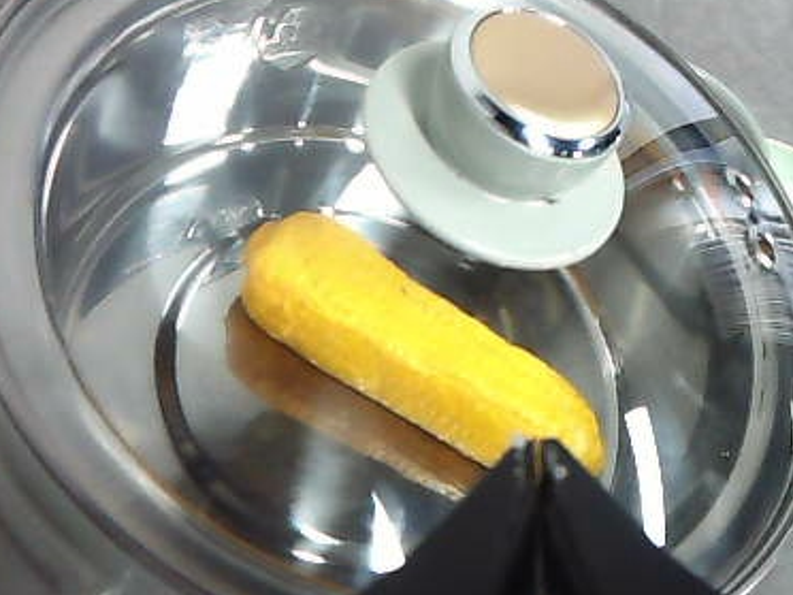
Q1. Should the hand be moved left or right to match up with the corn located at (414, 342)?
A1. Left.

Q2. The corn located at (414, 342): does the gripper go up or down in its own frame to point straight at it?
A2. Down.

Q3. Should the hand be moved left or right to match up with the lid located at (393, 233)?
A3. Left.

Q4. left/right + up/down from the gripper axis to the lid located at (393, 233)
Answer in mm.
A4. 50mm left, then 32mm down.

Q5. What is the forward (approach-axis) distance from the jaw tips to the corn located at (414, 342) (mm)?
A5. 162mm.

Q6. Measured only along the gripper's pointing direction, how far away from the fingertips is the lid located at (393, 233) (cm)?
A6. 20.5cm.

